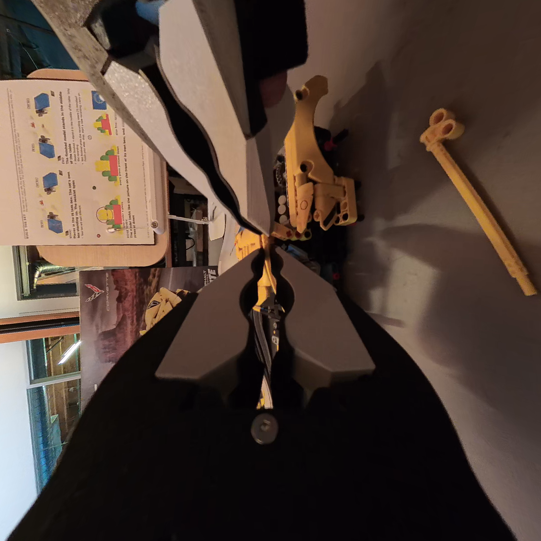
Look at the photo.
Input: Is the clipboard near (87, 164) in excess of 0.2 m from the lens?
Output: yes
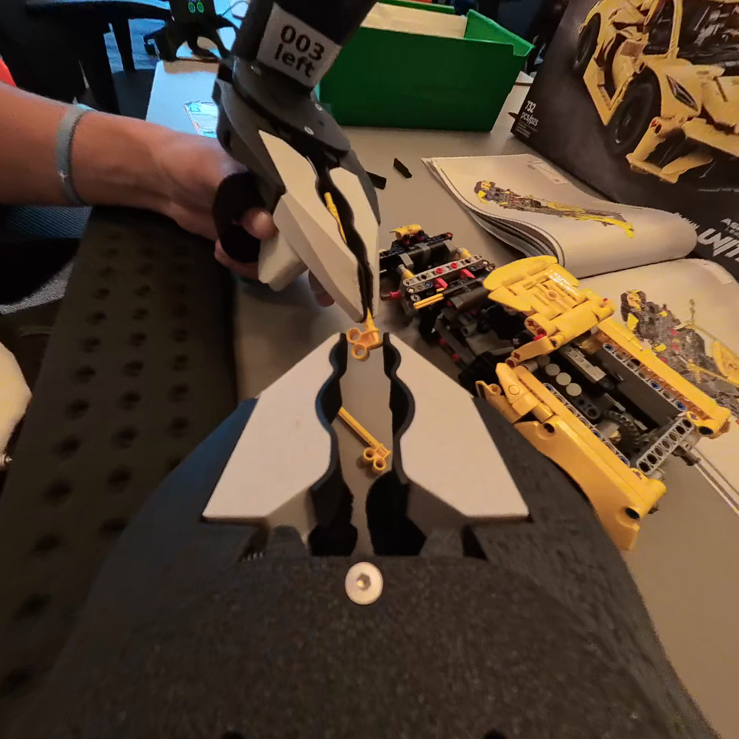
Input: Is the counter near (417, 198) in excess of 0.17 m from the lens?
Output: yes
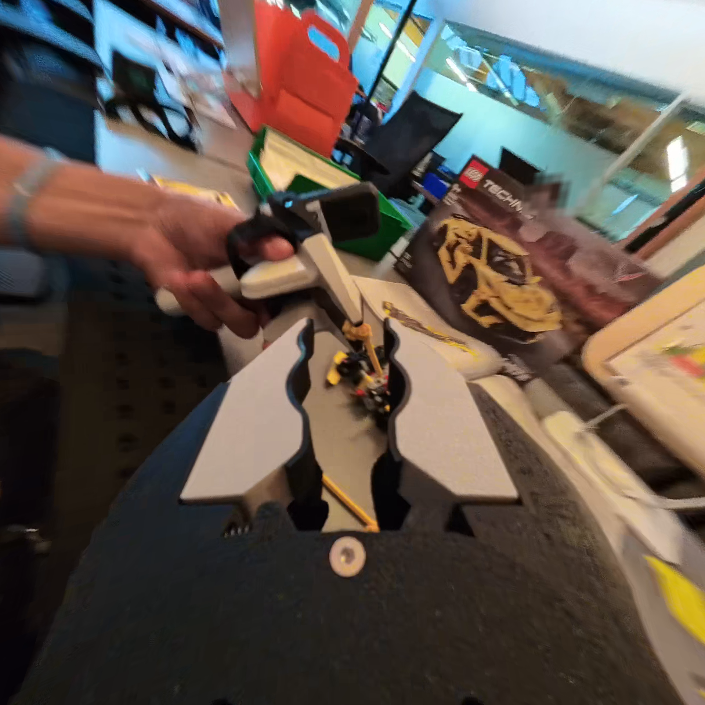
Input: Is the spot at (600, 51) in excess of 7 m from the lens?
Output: no
